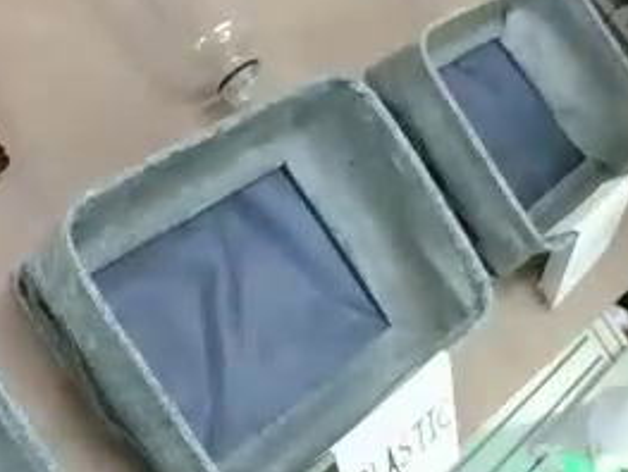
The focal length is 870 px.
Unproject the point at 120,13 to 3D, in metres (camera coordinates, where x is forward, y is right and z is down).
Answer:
(0.685, -0.154, -0.186)

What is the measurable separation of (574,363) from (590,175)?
23.2cm

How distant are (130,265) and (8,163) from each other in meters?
0.11

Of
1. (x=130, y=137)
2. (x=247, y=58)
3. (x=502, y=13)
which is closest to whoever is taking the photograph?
(x=130, y=137)

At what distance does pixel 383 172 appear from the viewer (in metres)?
0.67

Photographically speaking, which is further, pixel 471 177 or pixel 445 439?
pixel 471 177

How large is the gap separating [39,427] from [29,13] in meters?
0.32

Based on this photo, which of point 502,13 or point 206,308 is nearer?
point 206,308

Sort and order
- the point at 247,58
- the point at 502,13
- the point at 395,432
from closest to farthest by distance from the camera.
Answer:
the point at 395,432, the point at 247,58, the point at 502,13

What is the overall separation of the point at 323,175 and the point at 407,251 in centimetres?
9.0

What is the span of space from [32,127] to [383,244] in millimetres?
287

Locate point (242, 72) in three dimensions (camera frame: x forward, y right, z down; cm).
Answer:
(71.7, -5.8, -13.8)

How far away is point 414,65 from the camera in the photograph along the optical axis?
712 mm

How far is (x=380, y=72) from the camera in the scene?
74.9cm

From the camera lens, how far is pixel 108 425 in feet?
1.80

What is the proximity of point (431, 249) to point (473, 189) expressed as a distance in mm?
80

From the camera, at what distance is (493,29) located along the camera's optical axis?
34.75 inches

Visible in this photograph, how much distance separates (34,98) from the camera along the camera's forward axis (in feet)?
2.02

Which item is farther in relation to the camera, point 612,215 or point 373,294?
point 612,215

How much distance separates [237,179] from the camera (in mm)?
663

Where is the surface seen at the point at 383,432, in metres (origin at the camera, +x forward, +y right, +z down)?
(0.568, 0.047, 0.131)

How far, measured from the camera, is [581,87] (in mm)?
910

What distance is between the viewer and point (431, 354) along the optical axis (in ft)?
2.22
